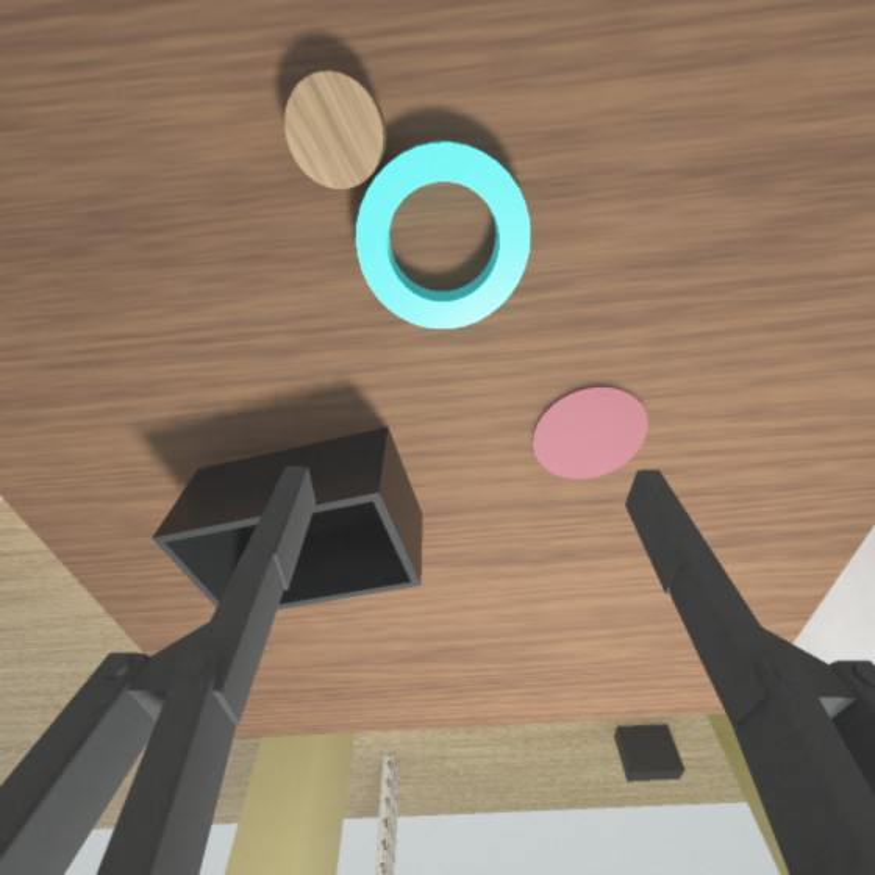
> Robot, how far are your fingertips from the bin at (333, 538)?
37.0 cm
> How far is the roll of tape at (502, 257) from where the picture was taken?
30.2 cm
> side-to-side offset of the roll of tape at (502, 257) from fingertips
right by 3.2 cm
